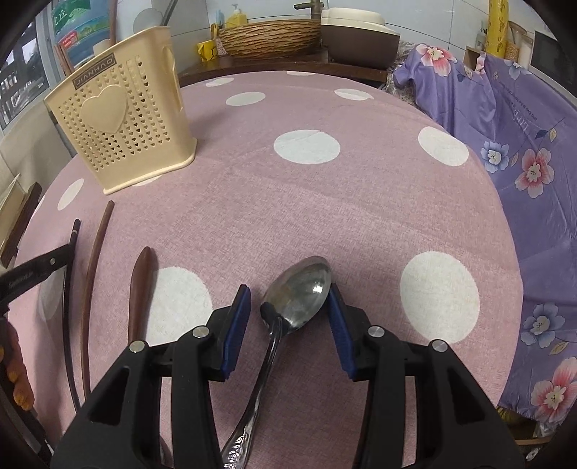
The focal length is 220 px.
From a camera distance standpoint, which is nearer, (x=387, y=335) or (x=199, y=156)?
(x=387, y=335)

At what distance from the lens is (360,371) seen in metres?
0.063

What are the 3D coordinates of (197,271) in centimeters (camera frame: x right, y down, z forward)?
(-6.2, 2.6, 14.2)

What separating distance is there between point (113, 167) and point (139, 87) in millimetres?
101

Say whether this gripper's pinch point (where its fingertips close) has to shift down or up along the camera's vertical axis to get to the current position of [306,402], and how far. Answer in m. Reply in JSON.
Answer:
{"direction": "down", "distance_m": 0.053}

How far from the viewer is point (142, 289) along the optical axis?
12.5cm

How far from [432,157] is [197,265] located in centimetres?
26.3

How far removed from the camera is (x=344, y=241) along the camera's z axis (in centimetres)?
14.9

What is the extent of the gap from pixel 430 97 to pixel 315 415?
0.707m

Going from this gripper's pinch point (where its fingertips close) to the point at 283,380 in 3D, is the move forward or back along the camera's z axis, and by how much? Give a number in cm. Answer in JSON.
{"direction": "back", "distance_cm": 2.9}

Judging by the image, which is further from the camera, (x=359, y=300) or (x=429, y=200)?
(x=429, y=200)

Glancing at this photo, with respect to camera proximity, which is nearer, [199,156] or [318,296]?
[318,296]

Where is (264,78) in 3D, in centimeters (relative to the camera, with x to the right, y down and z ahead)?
(-5.1, -34.4, 40.2)

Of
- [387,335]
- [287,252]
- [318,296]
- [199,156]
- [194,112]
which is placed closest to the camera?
[387,335]

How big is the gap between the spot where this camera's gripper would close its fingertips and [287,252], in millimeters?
30

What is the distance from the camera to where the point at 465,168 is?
191 millimetres

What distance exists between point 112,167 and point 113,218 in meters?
0.060

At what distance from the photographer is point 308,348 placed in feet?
0.362

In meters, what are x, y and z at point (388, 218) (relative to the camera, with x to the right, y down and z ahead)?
(0.078, -0.012, 0.159)

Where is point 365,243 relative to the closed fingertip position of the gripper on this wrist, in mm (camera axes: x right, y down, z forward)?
(53, -30, 18)

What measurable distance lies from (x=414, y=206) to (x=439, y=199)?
0.034 meters

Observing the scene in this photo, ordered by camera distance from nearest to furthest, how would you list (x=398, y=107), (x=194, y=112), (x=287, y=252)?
(x=287, y=252) → (x=398, y=107) → (x=194, y=112)

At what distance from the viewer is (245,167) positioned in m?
0.204

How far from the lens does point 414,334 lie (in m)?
0.108

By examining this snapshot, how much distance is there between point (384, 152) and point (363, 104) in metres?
0.139

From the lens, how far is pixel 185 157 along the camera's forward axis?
0.213 metres

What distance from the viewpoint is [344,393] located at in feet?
0.306
